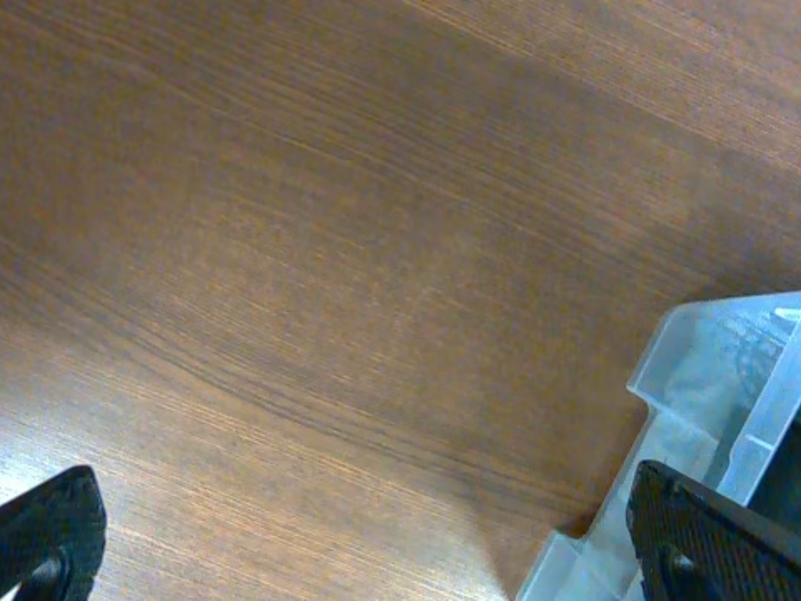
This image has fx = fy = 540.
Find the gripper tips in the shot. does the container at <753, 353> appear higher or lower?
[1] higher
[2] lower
[1]
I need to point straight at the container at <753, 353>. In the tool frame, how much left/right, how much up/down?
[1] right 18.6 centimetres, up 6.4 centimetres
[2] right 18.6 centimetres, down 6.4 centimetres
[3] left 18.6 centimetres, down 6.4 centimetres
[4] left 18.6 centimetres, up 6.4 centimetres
[2]
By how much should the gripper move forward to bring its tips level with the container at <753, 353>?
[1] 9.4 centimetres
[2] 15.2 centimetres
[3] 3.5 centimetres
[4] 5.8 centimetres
[2]
